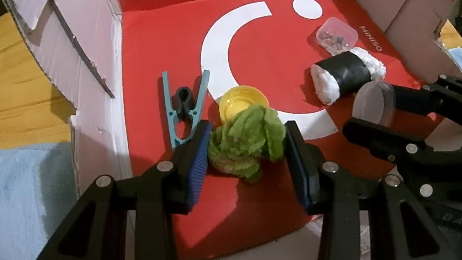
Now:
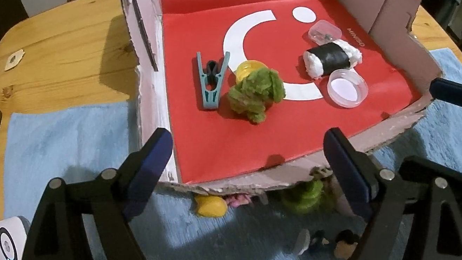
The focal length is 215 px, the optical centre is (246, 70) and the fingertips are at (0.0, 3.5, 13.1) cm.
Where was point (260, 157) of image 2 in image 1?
[256, 229]
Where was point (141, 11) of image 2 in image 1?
[72, 25]
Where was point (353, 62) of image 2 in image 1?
[375, 79]
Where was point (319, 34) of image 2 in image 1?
[329, 37]
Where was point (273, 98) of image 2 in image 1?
[269, 157]
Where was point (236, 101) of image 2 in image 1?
[214, 163]
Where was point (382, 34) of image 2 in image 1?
[402, 36]
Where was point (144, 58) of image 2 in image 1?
[85, 93]
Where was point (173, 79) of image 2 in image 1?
[133, 109]
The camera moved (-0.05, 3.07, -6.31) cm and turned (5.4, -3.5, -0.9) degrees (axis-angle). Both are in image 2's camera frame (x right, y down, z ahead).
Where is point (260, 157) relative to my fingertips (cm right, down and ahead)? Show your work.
Match in image 1: (256, 229)
Lens distortion: too large to triangulate
Depth by eye ≈ 15.1 cm
Right of the camera ≈ 1.0 cm
Down from the camera ≈ 6.4 cm
From the fingertips = (right, down, depth) − fingertips = (1.0, 6.4, 15.1) − (0.0, 3.5, 13.1) = (1.0, 2.9, 2.0) cm
Between the fingers? no
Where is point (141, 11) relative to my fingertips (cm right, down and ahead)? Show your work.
Match in image 1: (72, 25)
Lens distortion: too large to triangulate
Depth by eye ≈ 16.2 cm
Right of the camera ≈ -9.0 cm
Down from the camera ≈ -5.0 cm
From the fingertips = (right, down, depth) − fingertips = (-9.0, -5.0, 16.2) − (0.0, 3.5, 13.1) = (-9.0, -8.5, 3.1) cm
Between the fingers? no
